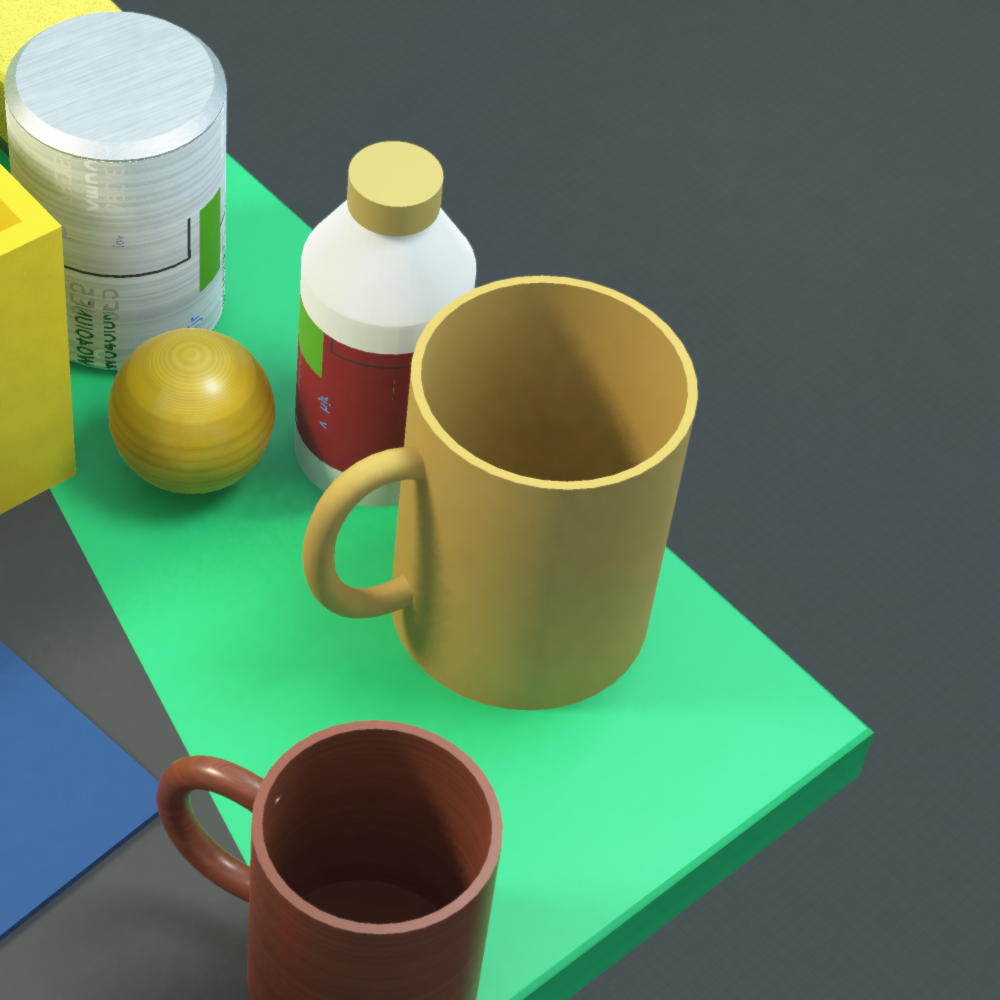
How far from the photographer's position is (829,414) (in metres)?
1.895

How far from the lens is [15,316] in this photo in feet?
2.687

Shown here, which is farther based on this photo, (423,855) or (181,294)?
(181,294)

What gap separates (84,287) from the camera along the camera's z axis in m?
0.893

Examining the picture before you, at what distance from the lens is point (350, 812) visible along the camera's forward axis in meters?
0.768

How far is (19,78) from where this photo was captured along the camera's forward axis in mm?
862

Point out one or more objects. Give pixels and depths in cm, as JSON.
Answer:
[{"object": "mug", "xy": [508, 543], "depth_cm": 78.5}]

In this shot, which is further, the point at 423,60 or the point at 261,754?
the point at 423,60

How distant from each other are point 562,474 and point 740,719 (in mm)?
105

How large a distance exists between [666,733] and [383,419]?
5.53 inches

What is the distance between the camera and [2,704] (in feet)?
2.720

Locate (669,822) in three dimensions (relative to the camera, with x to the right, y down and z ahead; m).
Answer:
(0.054, 0.103, 0.827)

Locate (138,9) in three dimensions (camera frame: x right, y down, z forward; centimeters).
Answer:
(-29.6, -40.1, 211.5)

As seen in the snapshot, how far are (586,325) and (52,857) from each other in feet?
0.777

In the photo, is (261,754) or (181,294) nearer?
(261,754)

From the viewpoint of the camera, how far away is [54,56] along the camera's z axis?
0.870m

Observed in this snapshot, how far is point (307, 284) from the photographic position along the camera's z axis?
0.840 meters

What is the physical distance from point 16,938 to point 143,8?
1.447 meters
